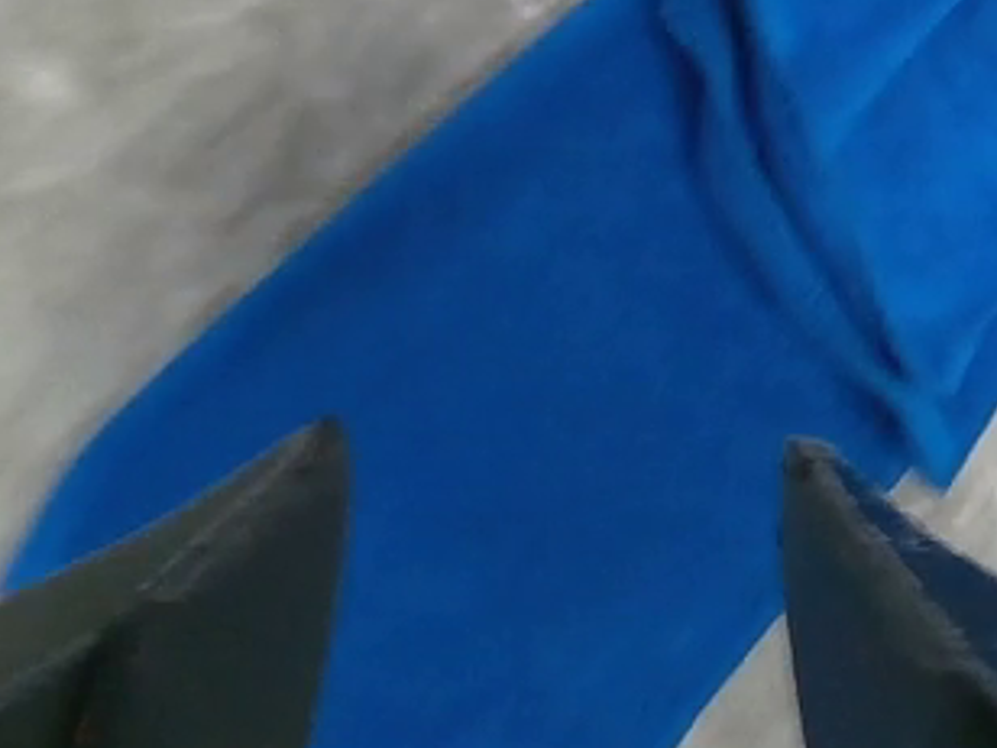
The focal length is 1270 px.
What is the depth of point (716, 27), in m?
0.29
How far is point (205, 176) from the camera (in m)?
0.27
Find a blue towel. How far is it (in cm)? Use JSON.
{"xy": [820, 166], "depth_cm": 31.0}
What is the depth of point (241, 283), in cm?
26.8
